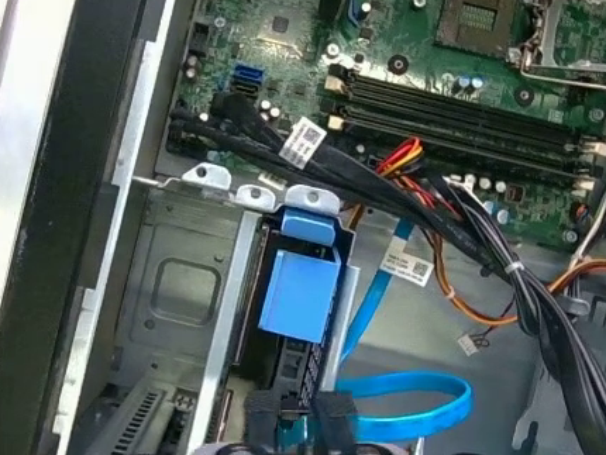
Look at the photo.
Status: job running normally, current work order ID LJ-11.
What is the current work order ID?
The current work order ID is LJ-11.

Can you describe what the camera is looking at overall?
The camera is looking down into an open computer case. A green circuit board fills the top, with bundles of black and coloured wires running across it. Below are a metal drive bay with a blue plastic part and a bright blue cable.

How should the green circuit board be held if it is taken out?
By its edges, with static protection.

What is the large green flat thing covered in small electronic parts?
A computer motherboard.

Please report the distance between the lens and the point at column 300, row 296.
around 18.0 centimetres

